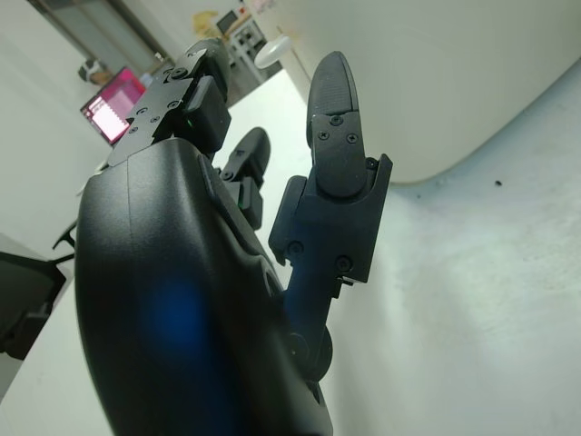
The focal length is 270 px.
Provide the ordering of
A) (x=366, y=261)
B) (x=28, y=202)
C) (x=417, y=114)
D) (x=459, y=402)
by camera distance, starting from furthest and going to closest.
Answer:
(x=28, y=202) > (x=417, y=114) > (x=459, y=402) > (x=366, y=261)

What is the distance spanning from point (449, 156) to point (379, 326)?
11.3cm

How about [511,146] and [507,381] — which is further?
[511,146]

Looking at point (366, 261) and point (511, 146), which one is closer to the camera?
point (366, 261)

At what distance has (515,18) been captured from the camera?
0.463 ft

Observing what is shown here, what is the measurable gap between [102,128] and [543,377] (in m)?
1.876

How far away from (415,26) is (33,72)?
319.9cm

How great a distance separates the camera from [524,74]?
0.516 ft

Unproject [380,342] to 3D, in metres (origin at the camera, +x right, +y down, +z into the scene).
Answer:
(0.052, 0.070, 0.142)

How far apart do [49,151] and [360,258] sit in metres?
2.896

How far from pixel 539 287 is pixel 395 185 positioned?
10.4cm

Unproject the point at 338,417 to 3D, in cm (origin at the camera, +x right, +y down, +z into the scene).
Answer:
(2.7, 10.3, 13.4)

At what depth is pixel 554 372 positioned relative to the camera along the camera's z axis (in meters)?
0.097

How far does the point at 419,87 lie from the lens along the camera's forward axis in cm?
14.8

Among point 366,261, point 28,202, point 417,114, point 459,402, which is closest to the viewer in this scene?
point 366,261

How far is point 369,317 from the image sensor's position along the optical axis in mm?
154

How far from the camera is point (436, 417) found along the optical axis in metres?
0.110

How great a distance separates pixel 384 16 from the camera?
0.130m

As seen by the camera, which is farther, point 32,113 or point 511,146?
point 32,113

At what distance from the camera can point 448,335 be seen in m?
0.126

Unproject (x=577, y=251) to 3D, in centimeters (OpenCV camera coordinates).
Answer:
(13.0, 1.8, 11.5)

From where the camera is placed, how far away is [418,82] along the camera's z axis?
0.147 meters

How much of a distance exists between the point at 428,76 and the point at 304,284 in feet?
0.451
